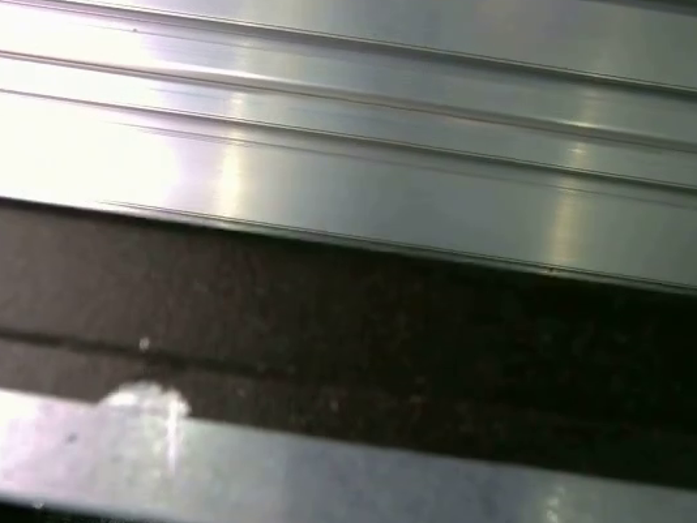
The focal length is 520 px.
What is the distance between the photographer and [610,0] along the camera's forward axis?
20.6 centimetres

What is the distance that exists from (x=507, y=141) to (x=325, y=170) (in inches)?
2.97

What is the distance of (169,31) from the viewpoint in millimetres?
209

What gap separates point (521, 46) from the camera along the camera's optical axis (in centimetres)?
20.8

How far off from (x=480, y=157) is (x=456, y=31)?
0.051m

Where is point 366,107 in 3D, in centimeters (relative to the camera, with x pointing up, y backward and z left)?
(6.3, -21.0, -0.7)

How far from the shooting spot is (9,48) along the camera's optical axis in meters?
0.210

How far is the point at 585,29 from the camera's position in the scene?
0.679 feet

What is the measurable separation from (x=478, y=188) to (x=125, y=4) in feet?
0.536

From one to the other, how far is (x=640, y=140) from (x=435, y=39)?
0.306ft

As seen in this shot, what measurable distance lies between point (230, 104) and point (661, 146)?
6.98 inches

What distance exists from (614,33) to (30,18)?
23.8 centimetres

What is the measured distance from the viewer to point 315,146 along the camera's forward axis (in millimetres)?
217

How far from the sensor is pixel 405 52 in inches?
8.23

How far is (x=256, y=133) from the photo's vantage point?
0.709 feet

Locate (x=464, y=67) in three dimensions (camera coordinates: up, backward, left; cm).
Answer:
(7.9, -20.9, -4.7)

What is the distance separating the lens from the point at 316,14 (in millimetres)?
208

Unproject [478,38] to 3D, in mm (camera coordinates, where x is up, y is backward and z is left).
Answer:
(90, -208, -53)
